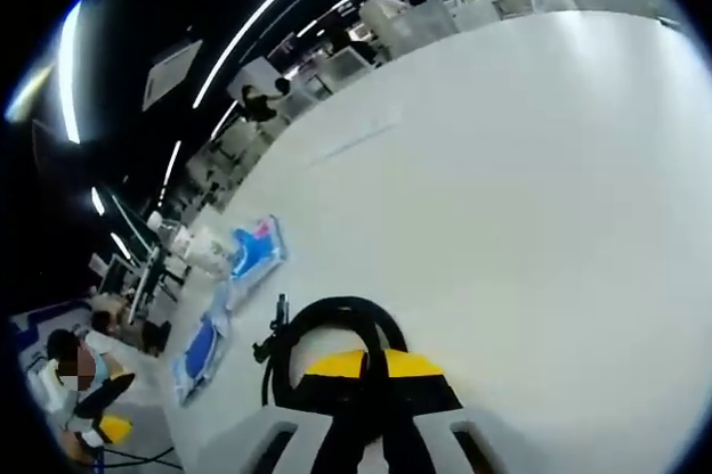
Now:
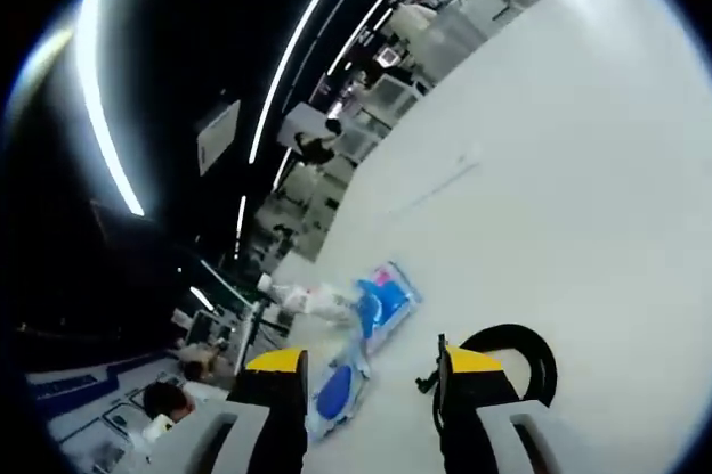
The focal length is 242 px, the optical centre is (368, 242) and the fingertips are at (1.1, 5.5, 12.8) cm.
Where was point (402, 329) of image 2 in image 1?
[263, 287]
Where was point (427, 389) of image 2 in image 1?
[264, 358]
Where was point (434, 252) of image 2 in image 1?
[314, 208]
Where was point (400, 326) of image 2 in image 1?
[262, 282]
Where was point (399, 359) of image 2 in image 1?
[252, 318]
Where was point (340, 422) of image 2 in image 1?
[199, 382]
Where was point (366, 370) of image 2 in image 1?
[220, 327]
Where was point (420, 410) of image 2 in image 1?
[256, 380]
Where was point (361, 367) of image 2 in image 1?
[214, 322]
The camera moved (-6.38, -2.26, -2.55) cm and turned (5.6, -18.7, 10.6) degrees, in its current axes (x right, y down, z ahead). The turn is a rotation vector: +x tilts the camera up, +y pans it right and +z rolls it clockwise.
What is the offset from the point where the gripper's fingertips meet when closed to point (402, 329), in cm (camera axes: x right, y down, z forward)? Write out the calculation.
In image 1: (263, 287)
Lens distortion: too large to triangulate
Depth: about 29.6 cm
Right of the camera: about 4.3 cm
Down from the camera: about 11.4 cm
From the fingertips = (right, down, depth) - fingertips = (4.3, 11.4, 29.6) - (1.1, 5.5, 12.8) = (3.2, 5.9, 16.8) cm
Would the fingertips close on that exact spot? no
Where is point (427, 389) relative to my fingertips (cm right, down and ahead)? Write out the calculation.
In image 1: (264, 358)
Lens distortion: too large to triangulate
Depth: about 19.3 cm
Right of the camera: about 5.5 cm
Down from the camera: about 13.9 cm
From the fingertips = (right, down, depth) - fingertips = (5.5, 13.9, 19.3) - (1.1, 5.5, 12.8) = (4.4, 8.4, 6.5) cm
Would the fingertips close on that exact spot? no
